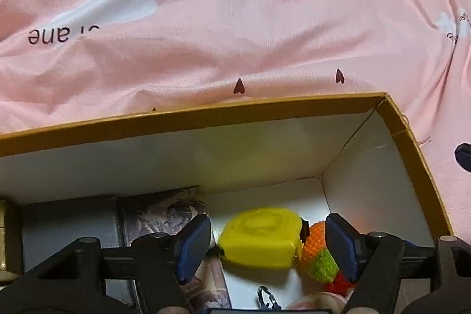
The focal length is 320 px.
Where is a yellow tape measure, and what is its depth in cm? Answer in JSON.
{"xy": [259, 239], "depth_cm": 19.4}
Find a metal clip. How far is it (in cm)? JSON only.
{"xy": [265, 296], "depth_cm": 20.8}
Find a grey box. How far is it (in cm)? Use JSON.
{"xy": [68, 223], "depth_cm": 17.1}
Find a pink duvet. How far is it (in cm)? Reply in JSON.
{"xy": [267, 7], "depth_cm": 32.3}
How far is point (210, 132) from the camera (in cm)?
15.9
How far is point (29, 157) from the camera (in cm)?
12.6
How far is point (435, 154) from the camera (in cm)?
24.8
